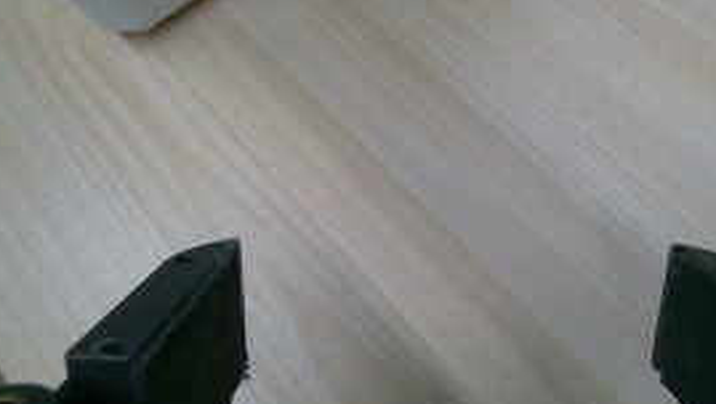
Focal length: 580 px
[request] Which is closest to the camera between point (187, 304) and point (613, 123)?
[reply] Between point (187, 304) and point (613, 123), the one that comes first in depth is point (187, 304).
[request] Is point (310, 285) farther from the camera than point (86, 360), or is it the other way around?
[reply] Ranking point (310, 285) and point (86, 360) by depth, the farther comes out as point (310, 285).
[request] Say how far point (187, 304) is from point (483, 128).
[reply] The straight-line distance between point (187, 304) and point (483, 128) is 10 centimetres.
[request] How far is point (496, 269) from where the picture was taken?
[reply] Point (496, 269) appears at a camera distance of 14 centimetres.
